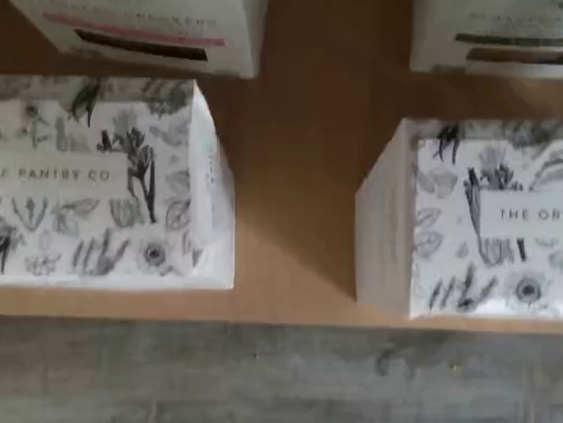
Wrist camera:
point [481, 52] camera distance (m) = 0.367
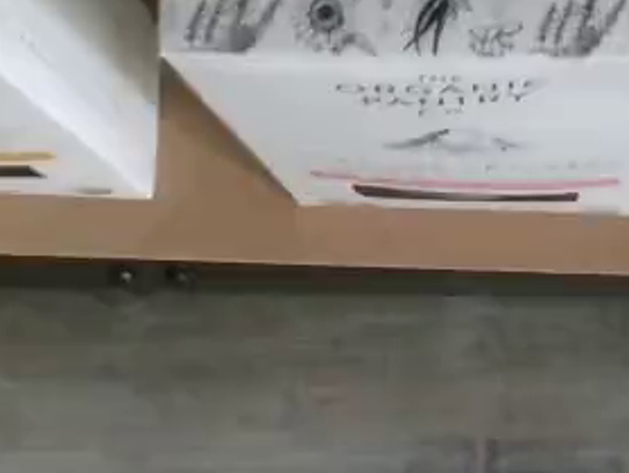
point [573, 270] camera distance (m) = 0.459
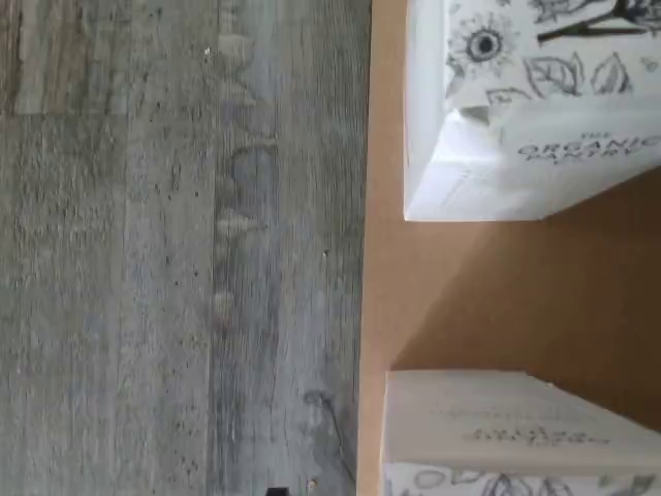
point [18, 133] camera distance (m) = 0.386
